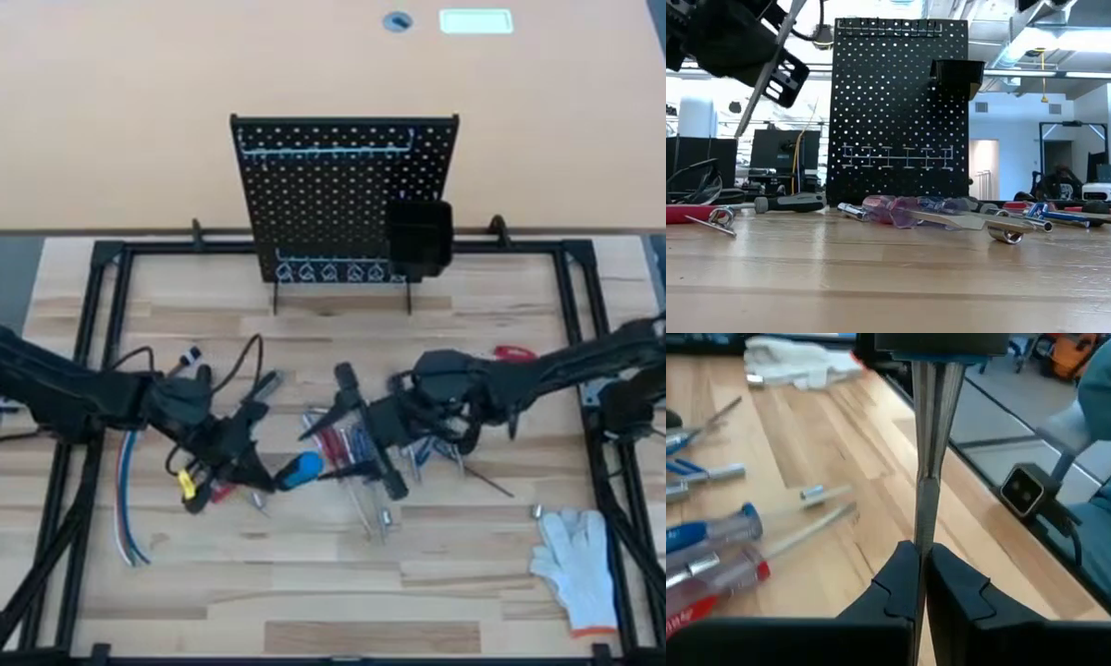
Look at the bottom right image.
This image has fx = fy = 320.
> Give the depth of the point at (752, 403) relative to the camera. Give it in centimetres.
42.0 centimetres.
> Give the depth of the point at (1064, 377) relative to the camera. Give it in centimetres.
353.2 centimetres.
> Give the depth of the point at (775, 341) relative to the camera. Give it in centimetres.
50.3 centimetres.
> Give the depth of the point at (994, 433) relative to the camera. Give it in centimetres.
224.1 centimetres.
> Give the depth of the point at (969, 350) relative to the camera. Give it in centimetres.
7.3 centimetres.
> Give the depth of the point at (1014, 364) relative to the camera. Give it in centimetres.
360.3 centimetres.
